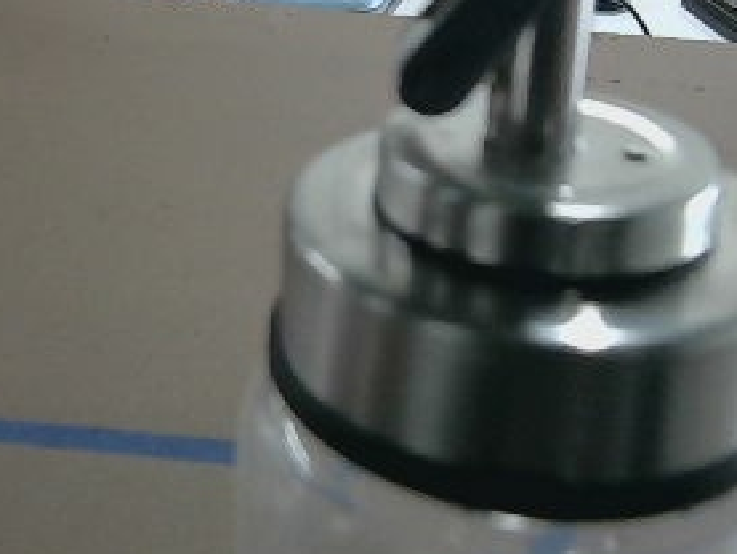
Judging by depth only, is the point at (674, 233) nearer to the viewer than the point at (110, 249)? True or false? true
What's the range from the camera to the point at (520, 336)? Reply in plain English. In this image, the depth of the point at (520, 336) is roughly 0.110 m.
Which one's nearer, the point at (19, 222) or the point at (669, 102)? Reply in plain English. In the comparison between the point at (19, 222) and the point at (669, 102), the closer to the camera is the point at (19, 222).
I need to know: is the point at (17, 539) nearer the camera than the point at (647, 134) is? True or false? false
what's the real distance the point at (110, 249) to the point at (669, 102)
Reply in plain English. In the real scene, the point at (110, 249) and the point at (669, 102) are separated by 0.301 m, point to point.
